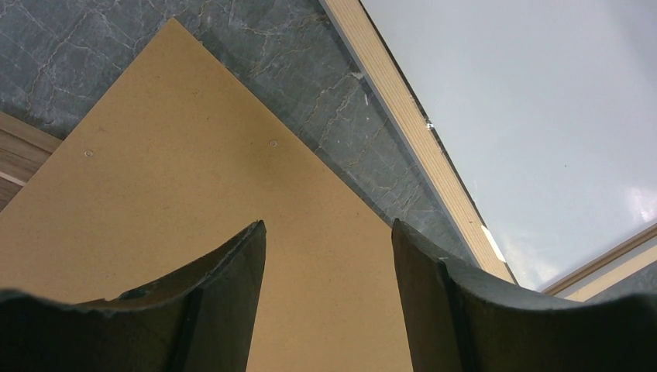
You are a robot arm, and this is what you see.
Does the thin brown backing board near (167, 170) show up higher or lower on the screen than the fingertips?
higher
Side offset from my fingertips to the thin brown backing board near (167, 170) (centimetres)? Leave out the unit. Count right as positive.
-10.4
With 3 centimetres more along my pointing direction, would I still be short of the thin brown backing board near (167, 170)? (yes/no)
yes
